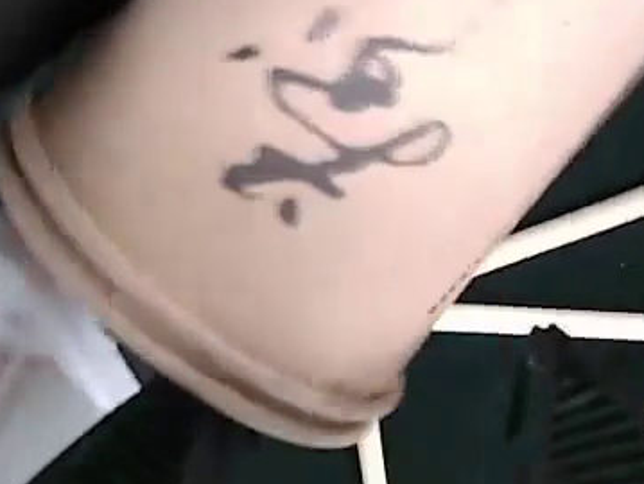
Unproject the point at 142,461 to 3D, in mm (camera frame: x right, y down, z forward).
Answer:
(-23, 28, 104)

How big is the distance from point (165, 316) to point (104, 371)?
8.0 cm

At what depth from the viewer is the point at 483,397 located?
0.619ft

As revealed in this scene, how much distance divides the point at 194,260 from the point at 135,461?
0.027 m

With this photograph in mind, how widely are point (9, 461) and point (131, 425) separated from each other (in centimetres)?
6.6

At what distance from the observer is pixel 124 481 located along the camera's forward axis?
100 millimetres

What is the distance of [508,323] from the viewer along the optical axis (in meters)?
0.172

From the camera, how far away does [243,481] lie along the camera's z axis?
201mm

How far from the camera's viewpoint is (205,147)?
98 millimetres

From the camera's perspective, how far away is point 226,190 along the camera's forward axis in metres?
0.099

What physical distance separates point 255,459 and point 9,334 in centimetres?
6.9

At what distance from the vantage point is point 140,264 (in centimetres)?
10.2

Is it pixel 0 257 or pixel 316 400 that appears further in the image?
pixel 0 257

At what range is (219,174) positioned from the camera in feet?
0.325

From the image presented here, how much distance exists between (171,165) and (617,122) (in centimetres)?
9.8

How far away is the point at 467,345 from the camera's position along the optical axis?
0.182 meters

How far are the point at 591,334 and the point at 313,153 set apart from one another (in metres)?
0.099

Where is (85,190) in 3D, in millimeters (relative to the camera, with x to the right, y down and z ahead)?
(-30, -6, 101)

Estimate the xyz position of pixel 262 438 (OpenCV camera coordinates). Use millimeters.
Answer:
(-14, 47, 196)
